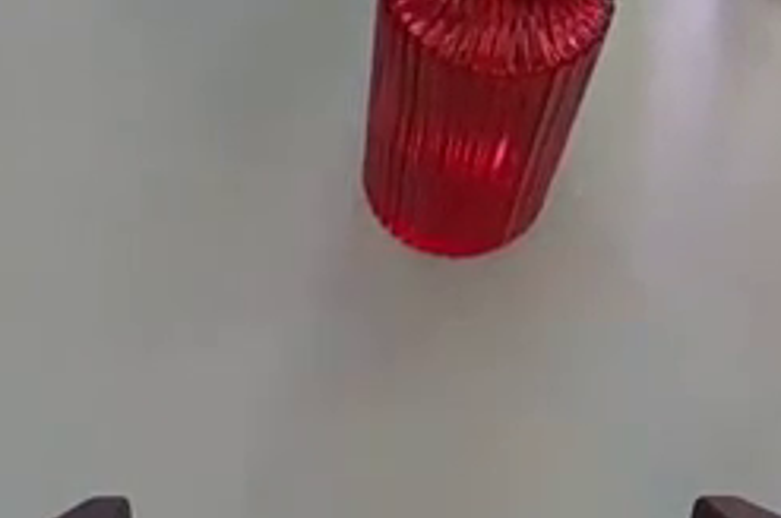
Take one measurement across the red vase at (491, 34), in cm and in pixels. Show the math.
True size ≈ 5.7 cm
Endpoints: (374, 24), (603, 45)
Size in pixels = √((603 − 374)² + (45 − 24)²) = 230 px
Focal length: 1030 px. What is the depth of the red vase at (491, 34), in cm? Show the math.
Distance from the camera = focal length × true size ÷ size in pixels = 1030 × 5.7 ÷ 230 = 25.5 cm
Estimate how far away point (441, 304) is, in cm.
31.7
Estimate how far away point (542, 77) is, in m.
0.25
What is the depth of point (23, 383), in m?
0.30
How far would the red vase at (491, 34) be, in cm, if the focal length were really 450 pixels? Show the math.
Distance from the camera = focal length × true size ÷ size in pixels = 450 × 5.7 ÷ 230 = 11.2 cm
